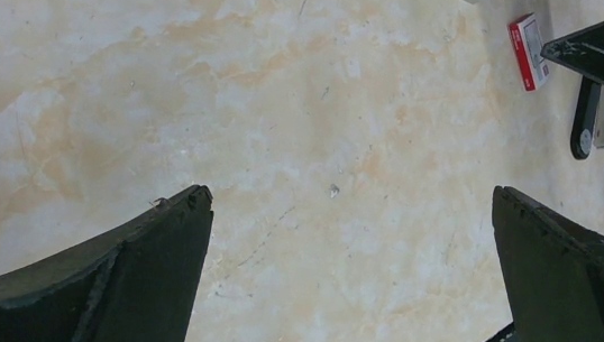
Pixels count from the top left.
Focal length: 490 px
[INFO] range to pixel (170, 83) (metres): 0.257
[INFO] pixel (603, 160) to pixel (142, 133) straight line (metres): 0.552
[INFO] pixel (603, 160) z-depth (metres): 0.566
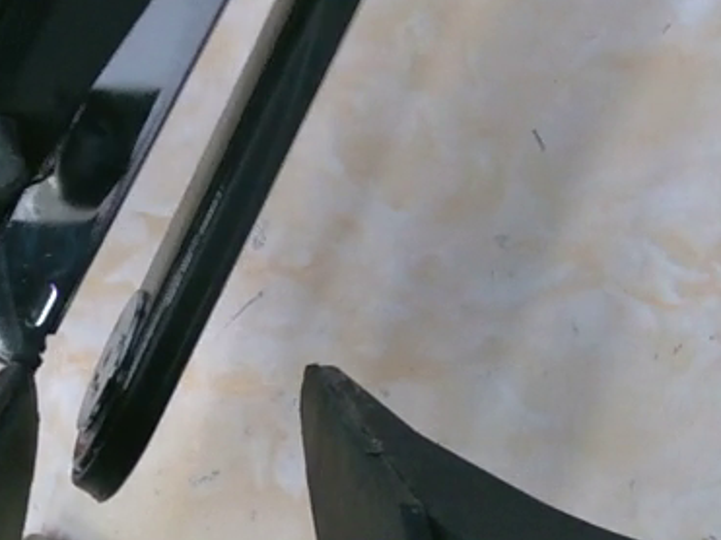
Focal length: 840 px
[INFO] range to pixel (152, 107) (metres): 0.139
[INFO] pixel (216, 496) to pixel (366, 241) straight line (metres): 0.094
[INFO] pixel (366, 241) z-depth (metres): 0.267
